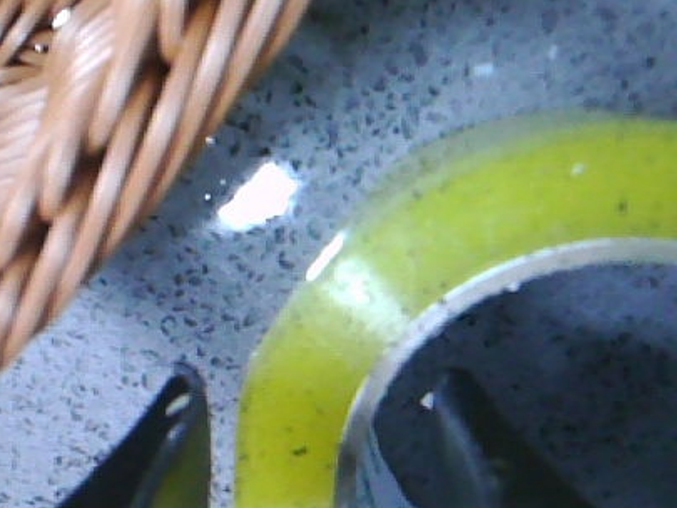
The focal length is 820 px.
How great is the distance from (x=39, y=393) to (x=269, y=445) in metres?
0.076

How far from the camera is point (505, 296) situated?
160 millimetres

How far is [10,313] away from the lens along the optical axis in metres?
0.100

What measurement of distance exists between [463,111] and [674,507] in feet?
0.286

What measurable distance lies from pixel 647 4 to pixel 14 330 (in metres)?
0.119

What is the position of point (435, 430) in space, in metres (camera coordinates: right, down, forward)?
(0.012, 0.023, 0.107)

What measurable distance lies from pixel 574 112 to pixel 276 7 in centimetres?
8.1

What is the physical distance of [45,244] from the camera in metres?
0.098

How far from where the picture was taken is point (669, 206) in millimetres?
107

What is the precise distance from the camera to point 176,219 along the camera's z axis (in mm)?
163

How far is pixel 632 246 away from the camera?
0.356ft

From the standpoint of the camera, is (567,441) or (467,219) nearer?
(467,219)

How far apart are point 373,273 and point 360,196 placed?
4.8cm

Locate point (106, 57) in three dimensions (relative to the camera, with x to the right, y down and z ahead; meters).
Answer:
(-0.027, -0.023, 0.095)

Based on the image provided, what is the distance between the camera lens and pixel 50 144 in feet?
0.316

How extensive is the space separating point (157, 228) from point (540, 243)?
3.29 inches

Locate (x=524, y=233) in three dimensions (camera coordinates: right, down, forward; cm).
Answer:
(2.4, -0.3, 10.9)

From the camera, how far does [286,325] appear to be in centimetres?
11.7

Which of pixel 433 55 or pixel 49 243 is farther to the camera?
pixel 433 55

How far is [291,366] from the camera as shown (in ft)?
0.383

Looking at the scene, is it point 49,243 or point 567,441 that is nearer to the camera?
point 49,243
